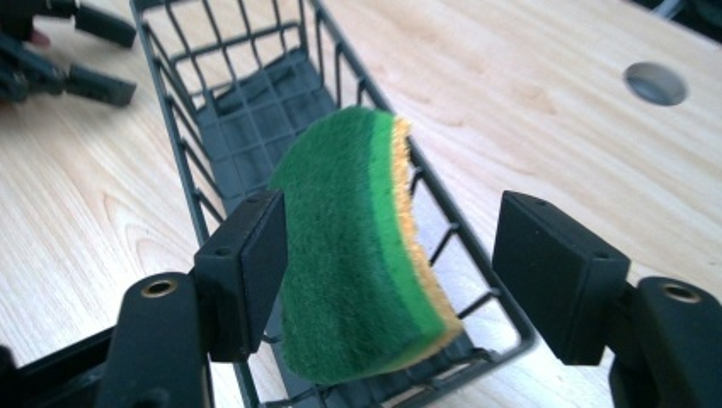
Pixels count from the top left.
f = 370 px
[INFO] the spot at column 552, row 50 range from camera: 325 millimeters
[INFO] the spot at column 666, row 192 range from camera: 261 millimeters
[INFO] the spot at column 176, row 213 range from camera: 248 millimeters
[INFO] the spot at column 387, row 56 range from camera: 317 millimeters
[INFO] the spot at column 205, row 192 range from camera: 254 millimeters
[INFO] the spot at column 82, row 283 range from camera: 225 millimeters
